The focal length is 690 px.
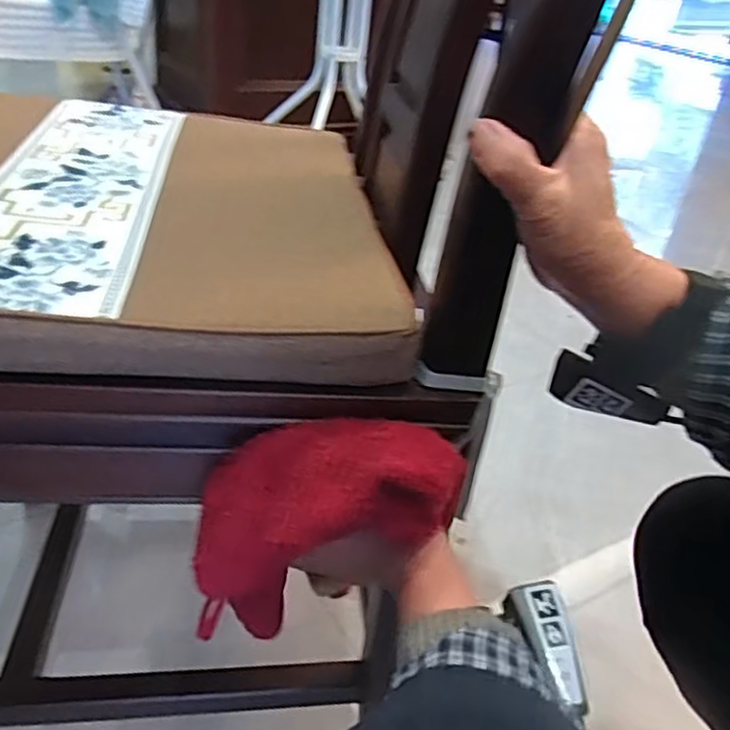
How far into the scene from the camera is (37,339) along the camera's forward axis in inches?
13.97

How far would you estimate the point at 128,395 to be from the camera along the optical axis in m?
0.383

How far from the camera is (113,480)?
1.387 ft

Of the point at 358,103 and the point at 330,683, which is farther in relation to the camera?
the point at 358,103

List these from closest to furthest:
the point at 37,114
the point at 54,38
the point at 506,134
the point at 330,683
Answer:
the point at 506,134
the point at 330,683
the point at 37,114
the point at 54,38

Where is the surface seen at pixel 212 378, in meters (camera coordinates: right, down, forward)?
(-0.085, 0.008, 0.385)

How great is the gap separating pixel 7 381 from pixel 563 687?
331mm

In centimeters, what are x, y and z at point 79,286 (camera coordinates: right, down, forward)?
(-15.9, -4.4, 38.4)

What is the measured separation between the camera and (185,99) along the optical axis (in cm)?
249.1

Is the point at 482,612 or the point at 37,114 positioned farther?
the point at 37,114

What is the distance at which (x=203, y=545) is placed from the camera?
0.407 metres

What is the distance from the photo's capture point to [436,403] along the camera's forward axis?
42.0cm

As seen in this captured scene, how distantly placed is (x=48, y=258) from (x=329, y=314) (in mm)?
171

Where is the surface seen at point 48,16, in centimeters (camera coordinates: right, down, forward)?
(-86.7, -95.4, 189.1)

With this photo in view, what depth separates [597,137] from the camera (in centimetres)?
35.3

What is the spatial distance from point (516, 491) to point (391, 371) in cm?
64.9

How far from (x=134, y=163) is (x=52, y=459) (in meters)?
0.284

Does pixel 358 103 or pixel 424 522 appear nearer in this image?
pixel 424 522

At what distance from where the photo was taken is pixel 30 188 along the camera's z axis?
0.502m

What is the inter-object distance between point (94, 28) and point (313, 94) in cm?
65.3

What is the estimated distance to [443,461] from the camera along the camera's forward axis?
0.370 metres

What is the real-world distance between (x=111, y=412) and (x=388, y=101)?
1.113 feet

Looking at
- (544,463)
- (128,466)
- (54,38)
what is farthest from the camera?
(54,38)
